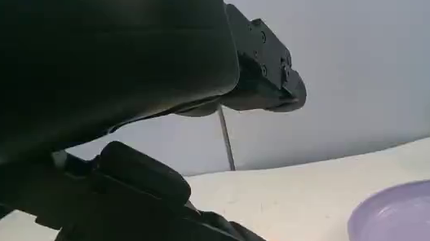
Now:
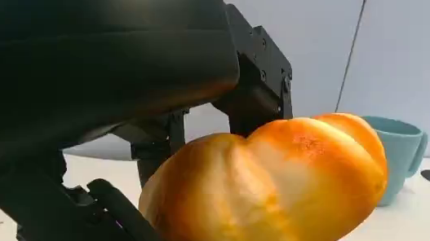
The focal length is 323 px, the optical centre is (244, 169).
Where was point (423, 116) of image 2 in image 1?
out of view
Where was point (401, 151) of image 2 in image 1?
out of view
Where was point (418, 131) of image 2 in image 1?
out of view
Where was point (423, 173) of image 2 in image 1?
out of view
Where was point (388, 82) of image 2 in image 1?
out of view
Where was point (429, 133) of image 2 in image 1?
out of view
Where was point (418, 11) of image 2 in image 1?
out of view
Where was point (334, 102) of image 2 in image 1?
out of view
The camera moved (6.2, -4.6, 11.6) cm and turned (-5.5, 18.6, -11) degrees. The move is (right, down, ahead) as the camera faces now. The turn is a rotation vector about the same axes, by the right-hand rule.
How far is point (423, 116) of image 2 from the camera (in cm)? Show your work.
In image 1: out of view, so can't triangulate
Depth by eye ≈ 56.5 cm
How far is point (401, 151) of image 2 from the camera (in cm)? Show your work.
In image 1: out of view, so can't triangulate
Depth by eye ≈ 40.2 cm
